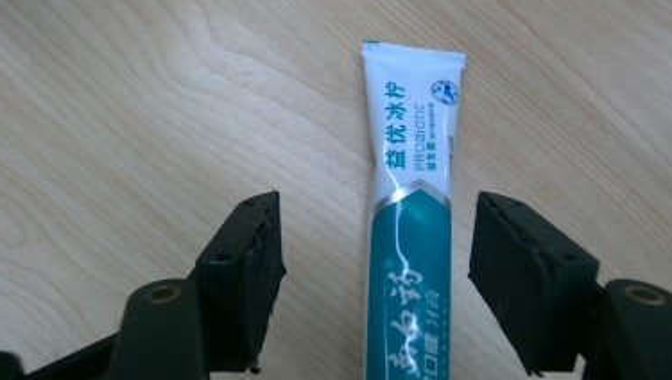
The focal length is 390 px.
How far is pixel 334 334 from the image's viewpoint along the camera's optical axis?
161mm

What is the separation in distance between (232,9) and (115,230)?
0.364 ft

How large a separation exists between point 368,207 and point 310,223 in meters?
0.026

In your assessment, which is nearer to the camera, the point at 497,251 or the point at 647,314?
the point at 647,314

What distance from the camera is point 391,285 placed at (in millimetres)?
141

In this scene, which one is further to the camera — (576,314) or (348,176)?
(348,176)

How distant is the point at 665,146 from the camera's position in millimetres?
172

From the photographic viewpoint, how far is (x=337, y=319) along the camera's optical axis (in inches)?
6.39

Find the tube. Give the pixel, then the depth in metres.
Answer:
(409, 250), 0.142 metres

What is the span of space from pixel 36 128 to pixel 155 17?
0.072m

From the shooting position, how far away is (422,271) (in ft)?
0.462

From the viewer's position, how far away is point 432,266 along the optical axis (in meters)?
0.142

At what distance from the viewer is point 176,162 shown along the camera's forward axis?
0.561 feet

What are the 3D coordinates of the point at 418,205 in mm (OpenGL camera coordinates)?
(31, -6, -146)

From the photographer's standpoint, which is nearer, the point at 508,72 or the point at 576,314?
the point at 576,314

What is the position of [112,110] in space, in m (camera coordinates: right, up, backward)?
(-0.099, 0.035, -0.175)

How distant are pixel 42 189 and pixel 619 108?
0.259 m

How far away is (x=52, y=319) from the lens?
0.163 metres
